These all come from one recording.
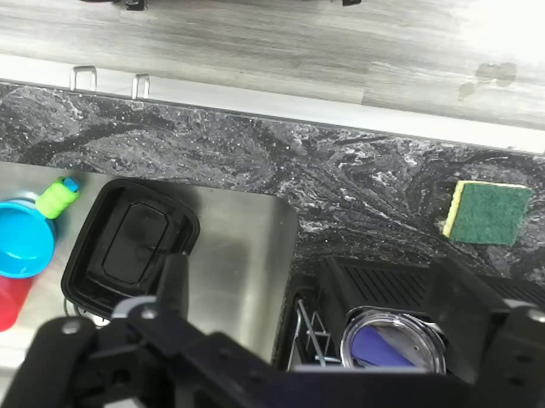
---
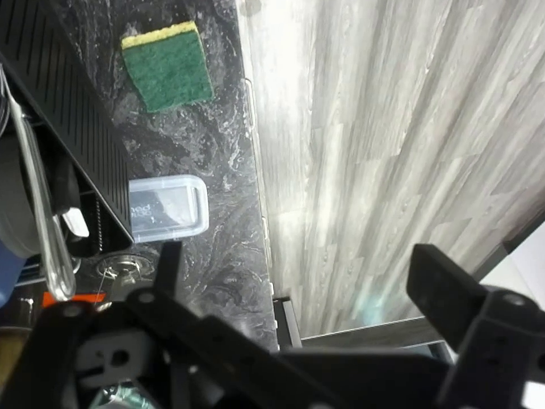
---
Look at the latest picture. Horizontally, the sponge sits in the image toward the left.
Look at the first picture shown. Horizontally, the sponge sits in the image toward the right.
